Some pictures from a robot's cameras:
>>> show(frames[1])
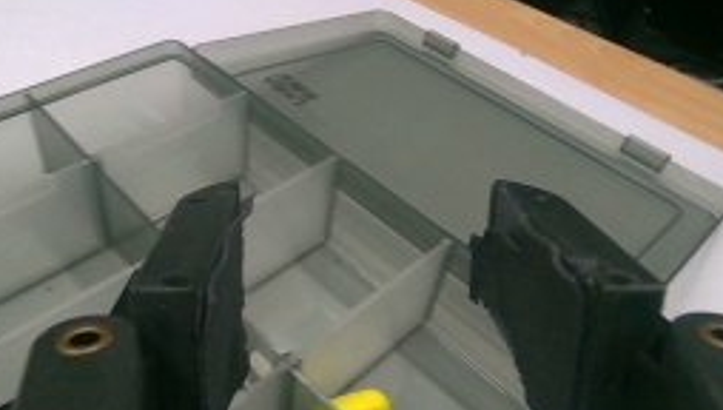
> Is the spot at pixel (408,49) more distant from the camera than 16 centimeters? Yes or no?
yes
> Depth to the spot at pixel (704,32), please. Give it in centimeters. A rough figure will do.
175
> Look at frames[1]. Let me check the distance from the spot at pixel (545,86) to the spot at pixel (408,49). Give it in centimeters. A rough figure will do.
7
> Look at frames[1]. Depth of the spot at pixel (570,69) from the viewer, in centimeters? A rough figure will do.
39
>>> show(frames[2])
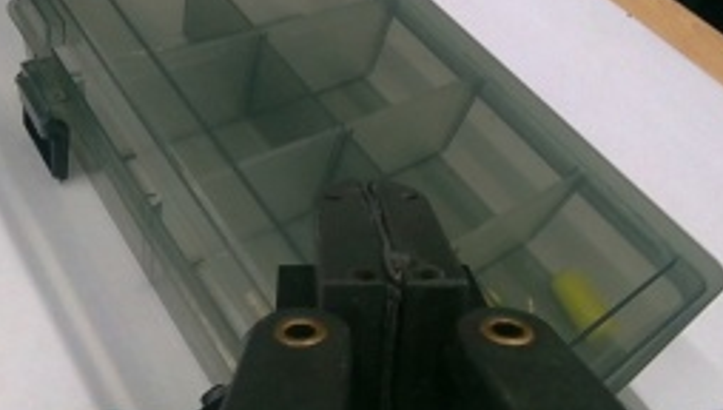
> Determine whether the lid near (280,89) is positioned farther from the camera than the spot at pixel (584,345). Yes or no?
yes
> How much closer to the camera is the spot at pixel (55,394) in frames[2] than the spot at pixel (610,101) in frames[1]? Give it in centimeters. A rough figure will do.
17
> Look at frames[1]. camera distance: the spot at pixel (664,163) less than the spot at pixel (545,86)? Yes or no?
yes
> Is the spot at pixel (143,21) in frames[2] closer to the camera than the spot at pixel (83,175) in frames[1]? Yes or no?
no
